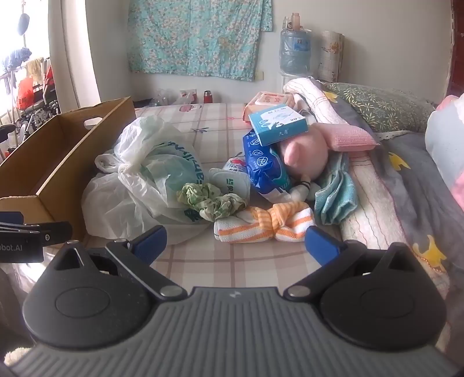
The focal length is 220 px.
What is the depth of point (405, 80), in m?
1.634
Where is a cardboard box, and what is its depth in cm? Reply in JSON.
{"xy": [276, 123], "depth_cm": 26.7}
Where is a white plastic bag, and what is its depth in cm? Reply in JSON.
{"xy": [152, 160], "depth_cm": 26.4}
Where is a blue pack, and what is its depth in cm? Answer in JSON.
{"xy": [269, 178], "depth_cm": 25.3}
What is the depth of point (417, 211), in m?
0.233
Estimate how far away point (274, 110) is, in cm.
32.4
